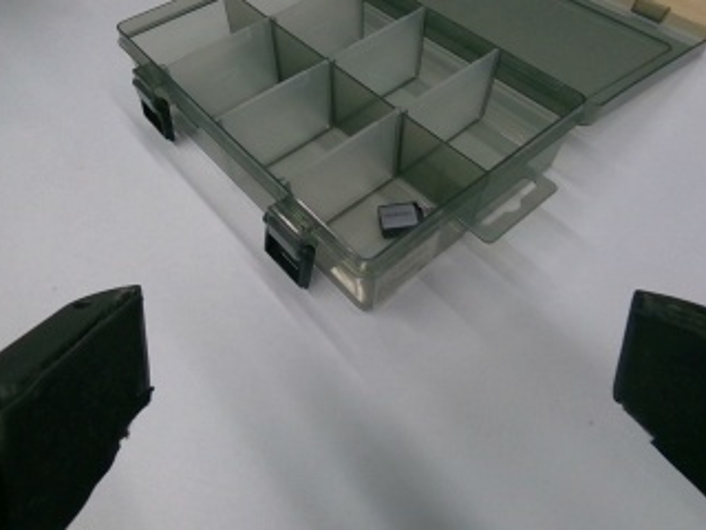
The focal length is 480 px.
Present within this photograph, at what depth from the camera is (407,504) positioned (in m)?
0.159

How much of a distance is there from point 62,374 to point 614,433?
17.7 cm

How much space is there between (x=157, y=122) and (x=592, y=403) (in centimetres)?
23.9

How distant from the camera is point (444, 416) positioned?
0.575ft

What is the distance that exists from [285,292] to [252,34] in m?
0.136

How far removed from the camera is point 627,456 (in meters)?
0.168

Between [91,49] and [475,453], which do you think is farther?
[91,49]

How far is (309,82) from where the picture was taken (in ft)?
0.734

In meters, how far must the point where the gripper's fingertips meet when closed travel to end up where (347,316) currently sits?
0.087

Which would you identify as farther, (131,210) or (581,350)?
(131,210)

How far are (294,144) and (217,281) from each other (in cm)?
8.3

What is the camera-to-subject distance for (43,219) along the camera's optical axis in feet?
0.748

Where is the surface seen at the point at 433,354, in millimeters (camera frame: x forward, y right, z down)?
(189, 31, 35)

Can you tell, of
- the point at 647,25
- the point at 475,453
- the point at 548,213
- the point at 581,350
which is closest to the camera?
the point at 475,453

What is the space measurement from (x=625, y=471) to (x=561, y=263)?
84mm

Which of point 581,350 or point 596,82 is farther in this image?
point 596,82

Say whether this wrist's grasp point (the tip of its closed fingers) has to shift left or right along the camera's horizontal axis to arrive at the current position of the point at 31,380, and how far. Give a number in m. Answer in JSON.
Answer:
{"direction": "left", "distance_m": 0.044}

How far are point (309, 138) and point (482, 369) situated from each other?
143mm

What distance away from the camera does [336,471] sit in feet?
0.542

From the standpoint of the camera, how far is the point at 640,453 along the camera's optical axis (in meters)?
0.169

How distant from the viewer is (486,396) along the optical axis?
179 millimetres

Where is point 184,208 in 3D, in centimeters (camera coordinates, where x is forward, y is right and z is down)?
(23.0, -8.3, -2.7)

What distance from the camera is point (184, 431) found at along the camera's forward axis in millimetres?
173

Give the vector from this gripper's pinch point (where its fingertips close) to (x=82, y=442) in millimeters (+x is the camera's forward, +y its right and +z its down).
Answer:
(-47, -42, 17)

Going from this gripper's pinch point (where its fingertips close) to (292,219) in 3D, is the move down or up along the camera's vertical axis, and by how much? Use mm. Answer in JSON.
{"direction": "up", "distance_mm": 26}

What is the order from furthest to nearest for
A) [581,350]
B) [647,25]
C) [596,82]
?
[647,25]
[596,82]
[581,350]

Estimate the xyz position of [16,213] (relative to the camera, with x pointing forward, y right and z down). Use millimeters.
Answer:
(230, -168, -26)
